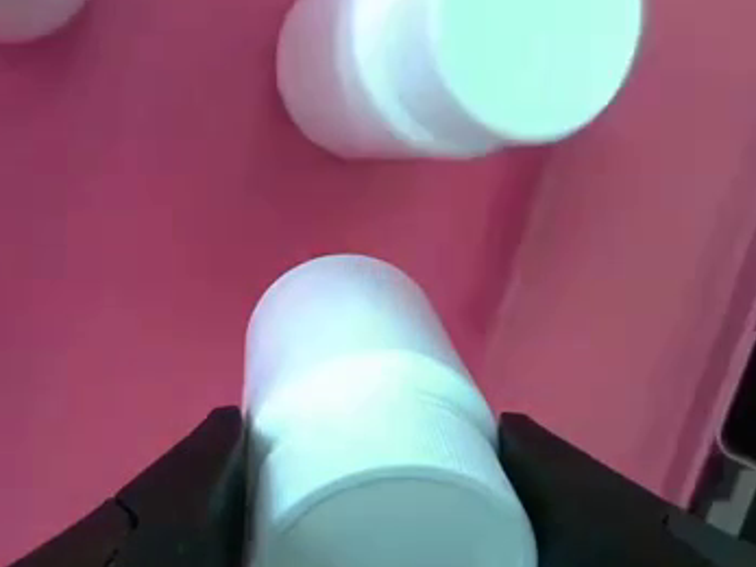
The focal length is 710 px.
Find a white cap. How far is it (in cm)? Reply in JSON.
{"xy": [391, 537], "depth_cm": 8.2}
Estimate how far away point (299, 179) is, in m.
0.167
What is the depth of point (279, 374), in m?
0.103
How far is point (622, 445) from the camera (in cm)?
14.6
